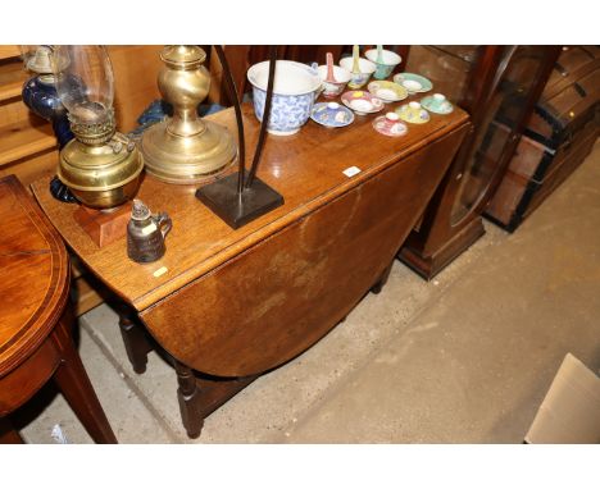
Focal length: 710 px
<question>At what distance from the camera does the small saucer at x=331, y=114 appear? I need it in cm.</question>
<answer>199.7 cm</answer>
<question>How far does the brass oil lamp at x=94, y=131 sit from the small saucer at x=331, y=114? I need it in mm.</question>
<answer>724 mm</answer>
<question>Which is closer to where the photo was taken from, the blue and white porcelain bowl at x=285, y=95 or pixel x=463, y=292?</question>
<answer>the blue and white porcelain bowl at x=285, y=95</answer>
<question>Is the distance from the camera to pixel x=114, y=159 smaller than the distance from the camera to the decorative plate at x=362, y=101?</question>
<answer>yes</answer>
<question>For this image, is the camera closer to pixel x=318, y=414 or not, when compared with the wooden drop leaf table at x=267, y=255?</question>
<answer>no</answer>
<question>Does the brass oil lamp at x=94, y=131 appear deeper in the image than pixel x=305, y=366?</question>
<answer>no</answer>
